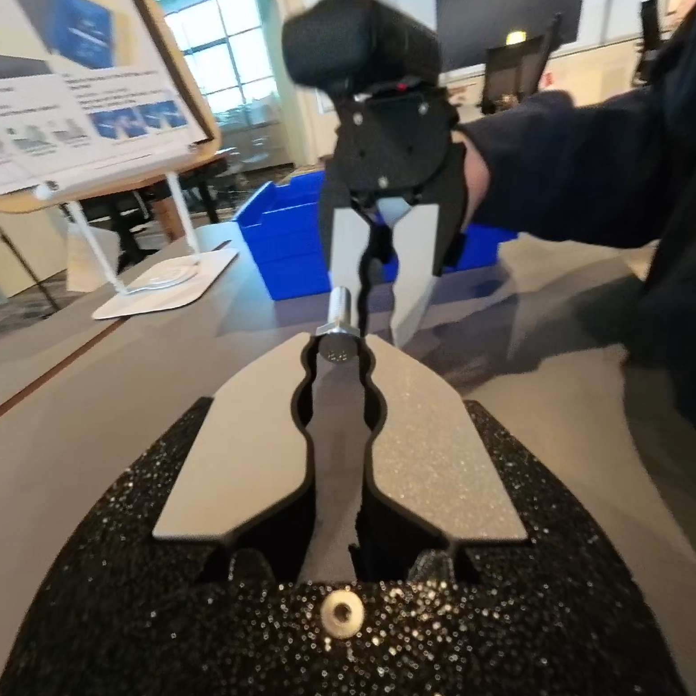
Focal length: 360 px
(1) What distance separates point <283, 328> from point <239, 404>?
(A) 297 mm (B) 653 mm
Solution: (A) 297 mm
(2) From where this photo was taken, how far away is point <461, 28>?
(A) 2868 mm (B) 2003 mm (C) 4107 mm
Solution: (C) 4107 mm
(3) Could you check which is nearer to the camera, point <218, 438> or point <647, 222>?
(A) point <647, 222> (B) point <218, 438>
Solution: (B) point <218, 438>
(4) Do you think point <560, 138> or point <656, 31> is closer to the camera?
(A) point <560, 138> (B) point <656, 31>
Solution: (A) point <560, 138>
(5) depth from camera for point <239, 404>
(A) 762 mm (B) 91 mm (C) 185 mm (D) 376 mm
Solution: (B) 91 mm
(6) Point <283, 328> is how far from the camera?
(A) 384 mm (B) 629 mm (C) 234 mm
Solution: (A) 384 mm
